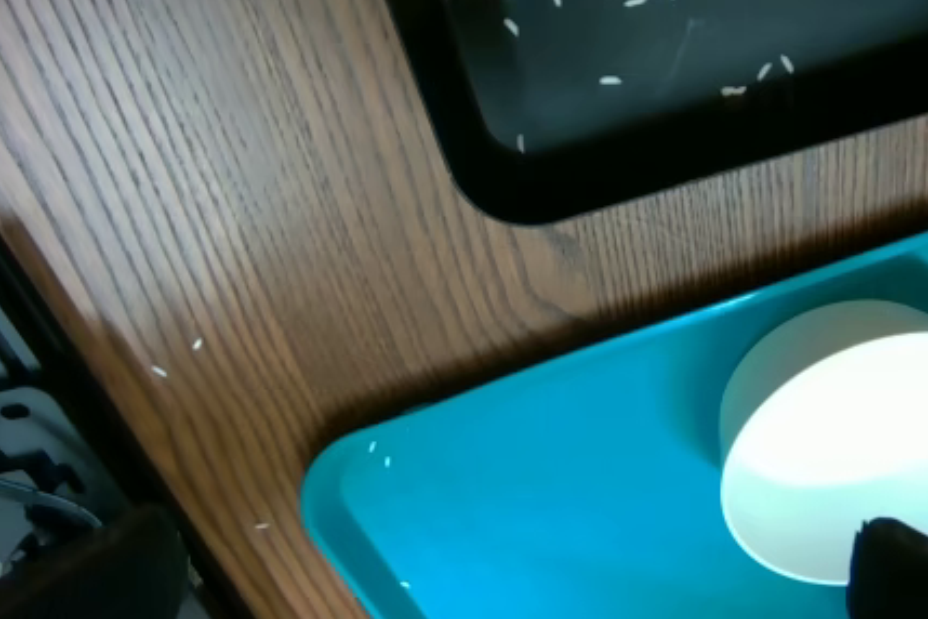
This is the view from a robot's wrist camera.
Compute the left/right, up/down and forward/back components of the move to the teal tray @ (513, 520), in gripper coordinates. 0.2 centimeters left / 16.7 centimeters down / 17.9 centimeters forward.
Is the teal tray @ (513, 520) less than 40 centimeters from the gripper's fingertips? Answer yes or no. Yes.
